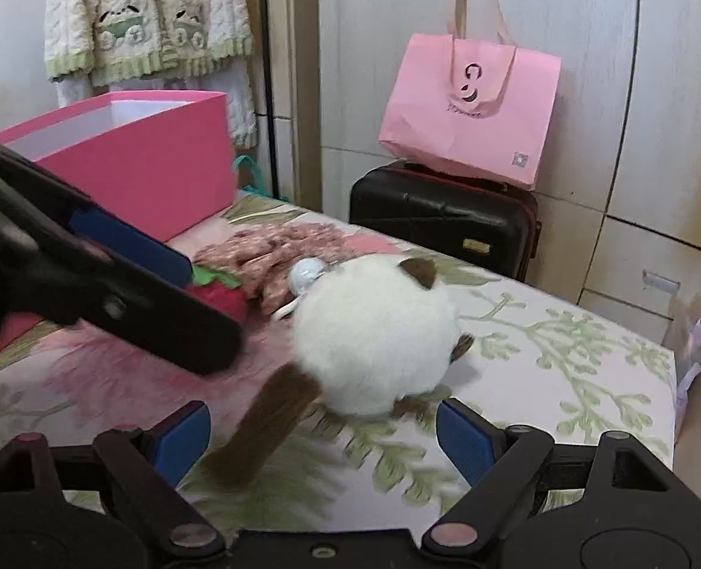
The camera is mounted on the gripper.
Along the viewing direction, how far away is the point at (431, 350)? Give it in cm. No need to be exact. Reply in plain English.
From where the picture was taken, the point at (431, 350) is about 18 cm away.
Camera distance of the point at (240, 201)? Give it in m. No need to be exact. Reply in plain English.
Along the camera's viewing axis, the point at (240, 201) is 0.41 m out.
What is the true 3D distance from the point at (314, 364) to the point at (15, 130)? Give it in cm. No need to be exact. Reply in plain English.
From the point at (314, 364) to the point at (15, 130) it is 42 cm.
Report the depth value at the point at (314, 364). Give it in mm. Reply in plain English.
In this image, the depth of the point at (314, 364) is roughly 171 mm.
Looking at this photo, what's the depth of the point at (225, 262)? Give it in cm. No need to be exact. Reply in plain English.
The estimated depth of the point at (225, 262) from the camera is 24 cm.
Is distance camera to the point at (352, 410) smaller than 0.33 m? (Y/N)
Y
